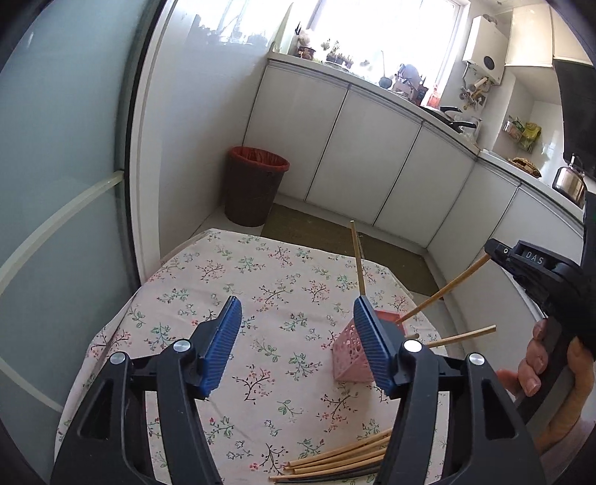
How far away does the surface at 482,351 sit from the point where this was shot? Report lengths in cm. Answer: 64 cm
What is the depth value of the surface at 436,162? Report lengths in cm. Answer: 100 cm
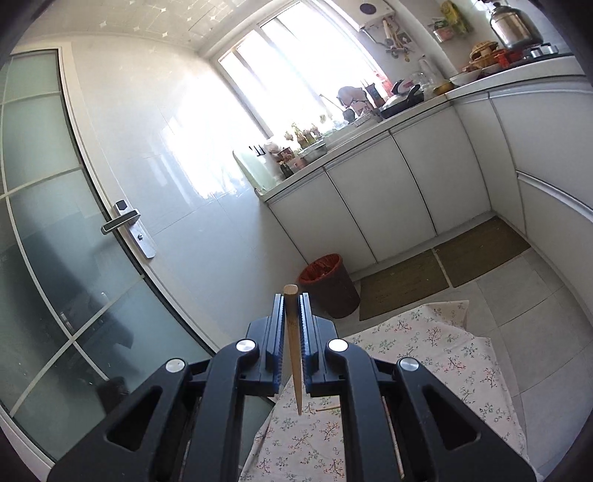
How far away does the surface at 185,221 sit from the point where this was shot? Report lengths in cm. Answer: 79 cm
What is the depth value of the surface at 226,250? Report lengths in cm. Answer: 92 cm
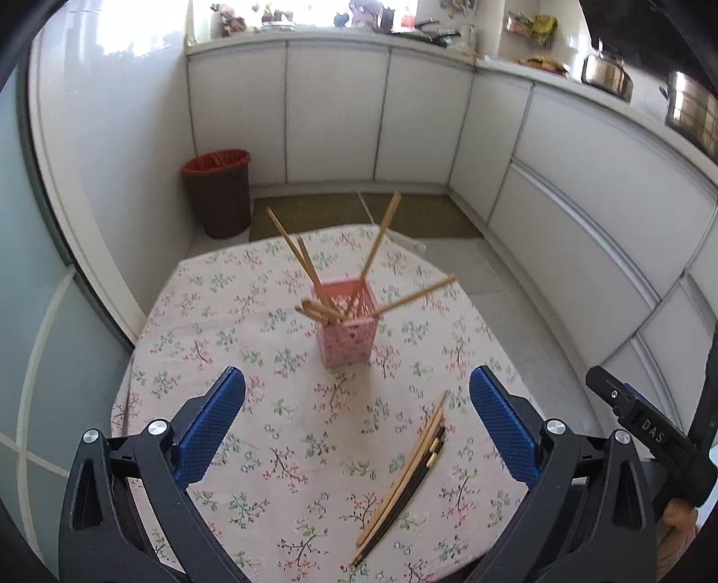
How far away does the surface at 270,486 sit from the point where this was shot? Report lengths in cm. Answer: 26 cm
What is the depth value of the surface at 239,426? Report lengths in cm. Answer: 30 cm
